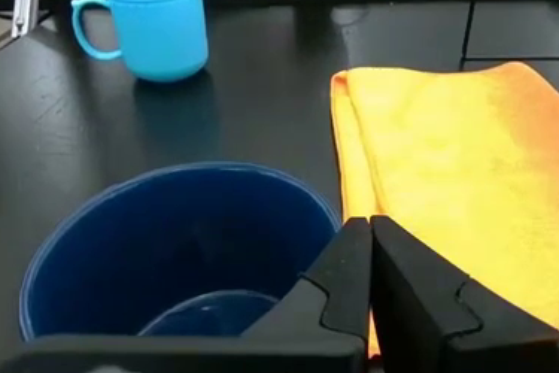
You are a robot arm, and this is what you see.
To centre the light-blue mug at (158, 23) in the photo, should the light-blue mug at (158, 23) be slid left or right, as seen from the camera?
Right

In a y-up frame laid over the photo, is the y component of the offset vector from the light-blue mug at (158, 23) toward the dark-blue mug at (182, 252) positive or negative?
Negative

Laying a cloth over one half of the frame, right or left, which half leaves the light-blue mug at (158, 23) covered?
Left

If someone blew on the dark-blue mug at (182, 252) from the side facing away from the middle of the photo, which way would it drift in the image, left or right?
Right

